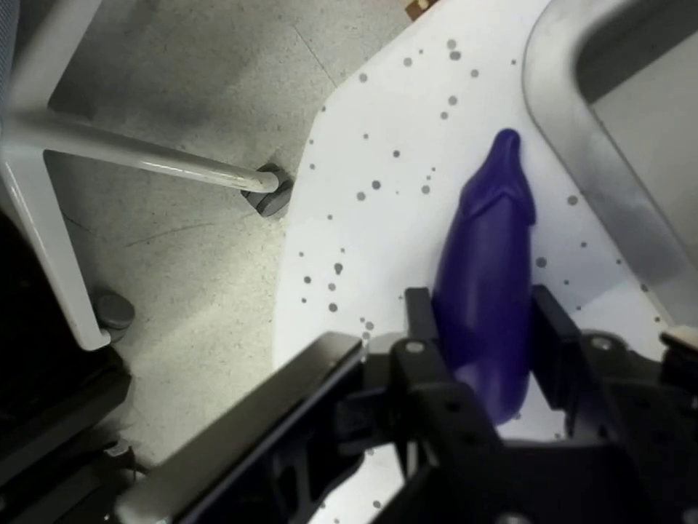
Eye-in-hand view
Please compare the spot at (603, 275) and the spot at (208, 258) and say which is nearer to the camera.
spot at (603, 275)
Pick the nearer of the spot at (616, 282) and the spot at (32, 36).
spot at (616, 282)
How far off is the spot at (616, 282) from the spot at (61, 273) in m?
0.772
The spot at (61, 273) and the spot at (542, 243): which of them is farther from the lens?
spot at (61, 273)
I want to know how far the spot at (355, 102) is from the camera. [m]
0.170
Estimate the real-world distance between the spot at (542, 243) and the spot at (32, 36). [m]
0.705
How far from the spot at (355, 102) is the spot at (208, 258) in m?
0.702
